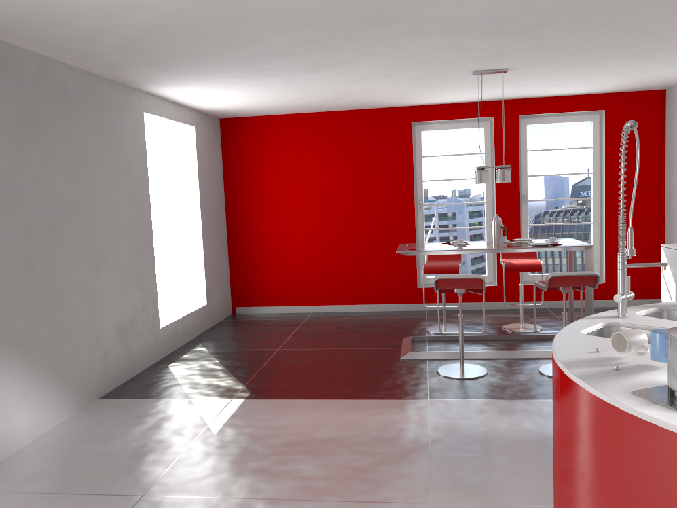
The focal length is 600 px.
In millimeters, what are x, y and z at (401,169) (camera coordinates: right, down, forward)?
(801, -1072, 7638)

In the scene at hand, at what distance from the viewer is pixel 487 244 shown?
574 cm

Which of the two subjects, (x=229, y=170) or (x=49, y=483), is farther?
(x=229, y=170)

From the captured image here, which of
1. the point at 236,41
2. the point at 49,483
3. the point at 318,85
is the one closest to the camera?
the point at 49,483

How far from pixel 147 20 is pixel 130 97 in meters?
2.10

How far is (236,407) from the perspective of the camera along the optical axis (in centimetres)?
445

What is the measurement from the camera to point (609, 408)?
1.83 metres

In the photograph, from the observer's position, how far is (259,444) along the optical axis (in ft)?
12.3

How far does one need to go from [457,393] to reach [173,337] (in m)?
3.13

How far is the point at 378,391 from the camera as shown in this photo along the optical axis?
4.67 metres

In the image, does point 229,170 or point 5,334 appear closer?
point 5,334

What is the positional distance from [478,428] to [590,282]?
1.63 metres

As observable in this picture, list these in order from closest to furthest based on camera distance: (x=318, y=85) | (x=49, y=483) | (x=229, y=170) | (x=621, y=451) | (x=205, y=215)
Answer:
1. (x=621, y=451)
2. (x=49, y=483)
3. (x=318, y=85)
4. (x=205, y=215)
5. (x=229, y=170)

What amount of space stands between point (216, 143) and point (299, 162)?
3.58 ft

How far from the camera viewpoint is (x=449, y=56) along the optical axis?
4871 mm

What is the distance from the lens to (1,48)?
12.5 feet

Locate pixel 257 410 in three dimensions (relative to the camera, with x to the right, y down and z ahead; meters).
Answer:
(-0.59, 1.14, 4.37)

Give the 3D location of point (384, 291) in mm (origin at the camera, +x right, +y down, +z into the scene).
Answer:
(601, 481, 7825)

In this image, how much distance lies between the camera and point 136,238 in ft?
18.1

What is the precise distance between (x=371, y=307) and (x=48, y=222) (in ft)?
14.7

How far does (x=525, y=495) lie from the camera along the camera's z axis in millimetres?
2989

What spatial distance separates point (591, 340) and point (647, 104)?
18.9 ft

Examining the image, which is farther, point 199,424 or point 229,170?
point 229,170
